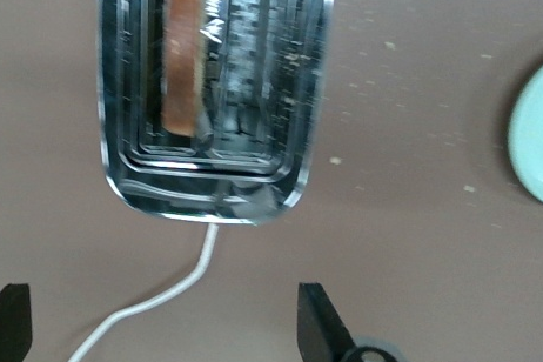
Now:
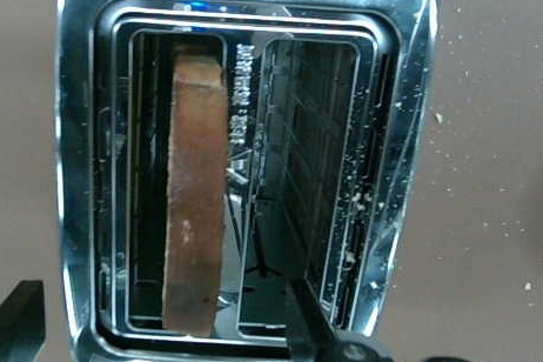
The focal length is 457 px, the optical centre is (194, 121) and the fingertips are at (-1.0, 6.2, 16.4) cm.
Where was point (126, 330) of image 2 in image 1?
[142, 152]
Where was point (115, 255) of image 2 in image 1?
[134, 97]
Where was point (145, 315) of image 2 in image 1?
[155, 145]
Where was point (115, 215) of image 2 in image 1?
[134, 68]
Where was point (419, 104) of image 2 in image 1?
out of view
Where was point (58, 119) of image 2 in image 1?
[99, 4]
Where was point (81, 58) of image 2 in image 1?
out of view
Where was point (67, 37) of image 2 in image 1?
out of view
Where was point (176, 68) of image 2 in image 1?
out of view
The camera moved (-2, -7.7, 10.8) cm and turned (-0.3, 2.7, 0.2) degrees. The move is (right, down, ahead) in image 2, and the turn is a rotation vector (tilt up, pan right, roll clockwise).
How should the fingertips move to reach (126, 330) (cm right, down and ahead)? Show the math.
In image 1: (142, 152)
Lens distortion: small
Corrected for the turn = (142, 152) rotated by (0.3, -2.7, -0.2) degrees = (120, 150)
Disparity in y = 150 - 330 = -180 px
Pixels from centre = 150 - 121 = 29 px
Depth = (focal length · move down - pixels from centre · move ahead) / disparity = (457 · (-7.7) - 29 · 10.8) / (-180) = (-3518.9 - 313.2) / (-180) = -3832.1 / (-180) = 21.3 cm
Right of the camera = (x - centre x) · depth / focal length = (126 - 194) · 21.3 / 457 = -3.2 cm
Down from the camera = (y - centre y) · depth / focal length = (330 - 121) · 21.3 / 457 = 9.7 cm
Offset = (right, down, depth) - fingertips = (-3.2, 9.7, 21.3) - (-1.0, 6.2, 16.4) = (-2.2, 3.5, 4.9) cm
Between the fingers? no
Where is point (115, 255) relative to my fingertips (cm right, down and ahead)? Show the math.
In image 1: (134, 97)
Lens distortion: small
Corrected for the turn = (134, 97) rotated by (0.3, -2.7, -0.2) degrees = (112, 95)
Disparity in y = 95 - 255 = -160 px
Pixels from centre = 95 - 121 = -26 px
Depth = (focal length · move down - pixels from centre · move ahead) / disparity = (457 · (-7.7) - (-26) · 10.8) / (-160) = (-3518.9 - (-280.8)) / (-160) = -3238.1 / (-160) = 20.2 cm
Right of the camera = (x - centre x) · depth / focal length = (115 - 194) · 20.2 / 457 = -3.5 cm
Down from the camera = (y - centre y) · depth / focal length = (255 - 121) · 20.2 / 457 = 5.9 cm
Offset = (right, down, depth) - fingertips = (-3.5, 5.9, 20.2) - (-1.0, 6.2, 16.4) = (-2.5, -0.3, 3.8) cm
Between the fingers? no
